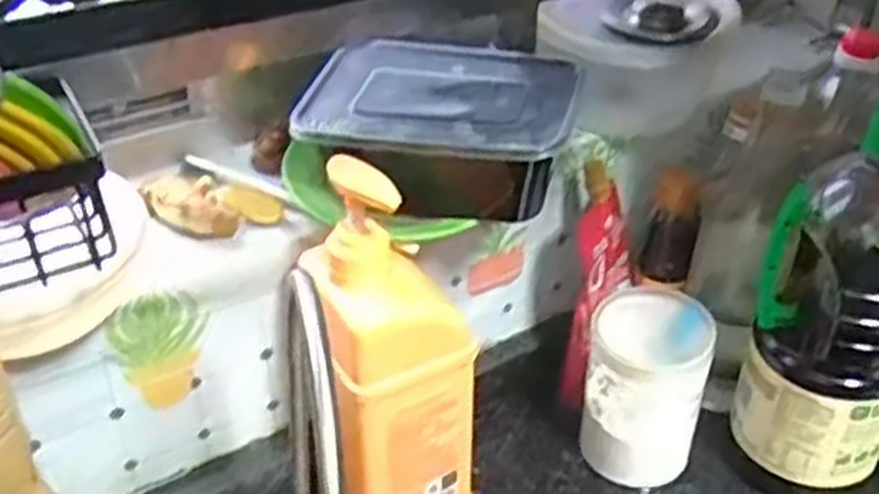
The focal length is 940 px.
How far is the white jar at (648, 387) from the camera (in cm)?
68.5
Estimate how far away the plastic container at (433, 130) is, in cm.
58.9
